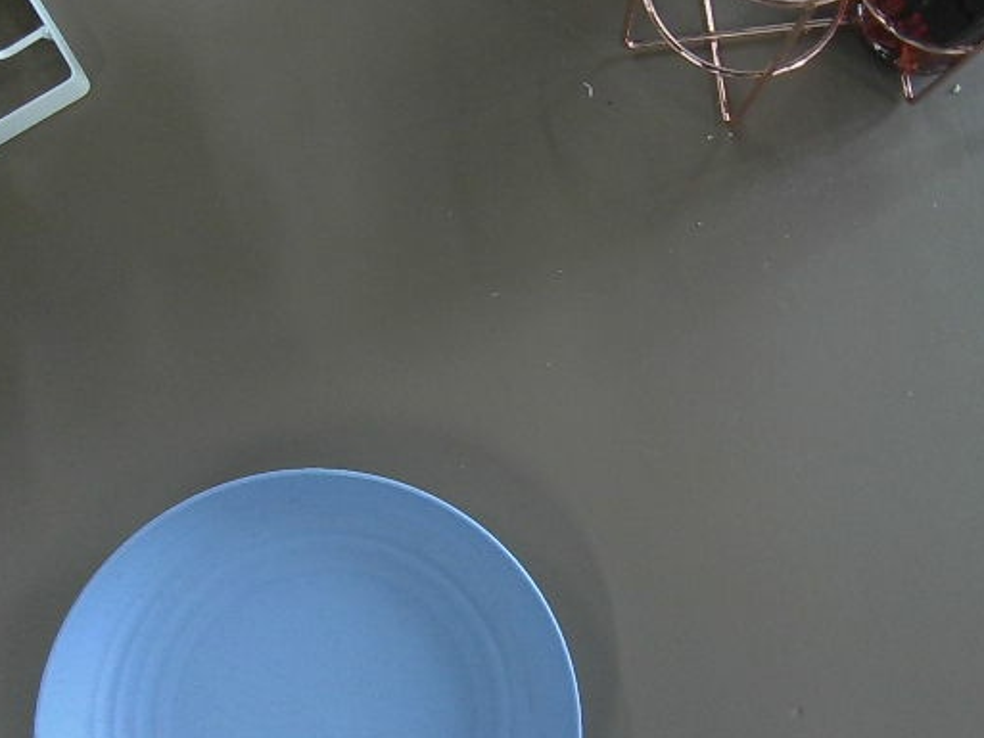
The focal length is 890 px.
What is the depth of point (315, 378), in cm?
40.2
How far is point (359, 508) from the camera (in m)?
0.385
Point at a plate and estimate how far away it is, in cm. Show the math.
Location: (307, 681)
Endpoints: (45, 675), (574, 675)
Size in the image = 574 − 45 = 529 px
True size ≈ 21.9 cm
Depth = focal length × true size / size in the image = 890 × 21.9 / 529 = 36.8 cm
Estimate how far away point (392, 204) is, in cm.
40.6
